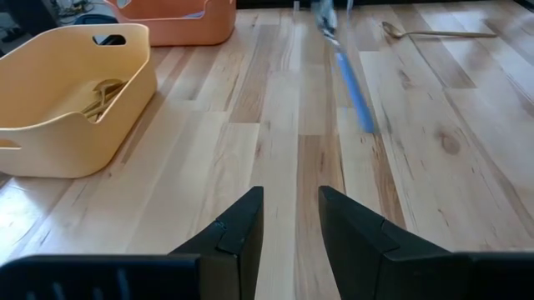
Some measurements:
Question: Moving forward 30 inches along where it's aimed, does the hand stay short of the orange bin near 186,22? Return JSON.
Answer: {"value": false}

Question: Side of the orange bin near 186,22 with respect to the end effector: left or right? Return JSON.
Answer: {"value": "left"}

